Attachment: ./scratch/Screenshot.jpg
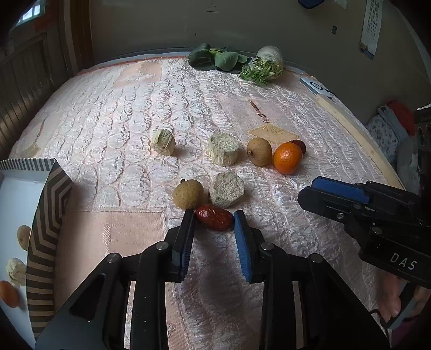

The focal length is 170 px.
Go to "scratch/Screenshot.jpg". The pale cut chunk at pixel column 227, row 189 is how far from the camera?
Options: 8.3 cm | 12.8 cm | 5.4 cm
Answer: 12.8 cm
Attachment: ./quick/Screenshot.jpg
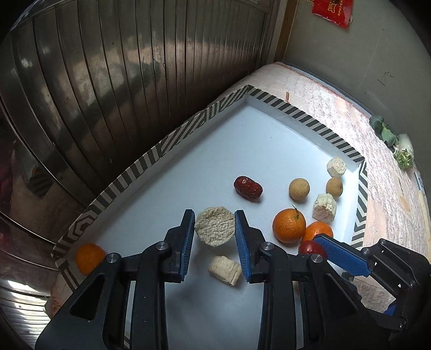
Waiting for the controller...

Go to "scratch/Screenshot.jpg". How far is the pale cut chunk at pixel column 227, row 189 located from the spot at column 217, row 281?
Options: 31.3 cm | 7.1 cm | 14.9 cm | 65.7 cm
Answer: 7.1 cm
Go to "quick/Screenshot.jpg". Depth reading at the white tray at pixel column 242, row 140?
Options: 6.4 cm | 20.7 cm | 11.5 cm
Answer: 20.7 cm
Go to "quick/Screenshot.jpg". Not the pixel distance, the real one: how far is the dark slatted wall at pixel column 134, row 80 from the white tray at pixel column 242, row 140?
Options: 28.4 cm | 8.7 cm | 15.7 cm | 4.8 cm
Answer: 15.7 cm
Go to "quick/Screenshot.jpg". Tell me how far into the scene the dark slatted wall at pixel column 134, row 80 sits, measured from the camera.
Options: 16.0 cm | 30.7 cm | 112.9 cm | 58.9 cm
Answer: 16.0 cm
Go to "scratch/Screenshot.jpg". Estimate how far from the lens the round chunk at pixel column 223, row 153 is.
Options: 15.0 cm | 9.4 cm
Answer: 15.0 cm
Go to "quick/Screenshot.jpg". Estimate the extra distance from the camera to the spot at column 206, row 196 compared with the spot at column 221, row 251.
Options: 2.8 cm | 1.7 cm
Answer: 2.8 cm
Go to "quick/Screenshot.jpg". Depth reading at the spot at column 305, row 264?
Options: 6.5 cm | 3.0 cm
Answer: 6.5 cm
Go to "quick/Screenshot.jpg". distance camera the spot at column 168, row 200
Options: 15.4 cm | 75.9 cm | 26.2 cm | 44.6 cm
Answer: 15.4 cm
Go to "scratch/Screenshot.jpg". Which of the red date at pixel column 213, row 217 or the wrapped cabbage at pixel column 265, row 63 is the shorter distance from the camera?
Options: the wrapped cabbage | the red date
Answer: the red date
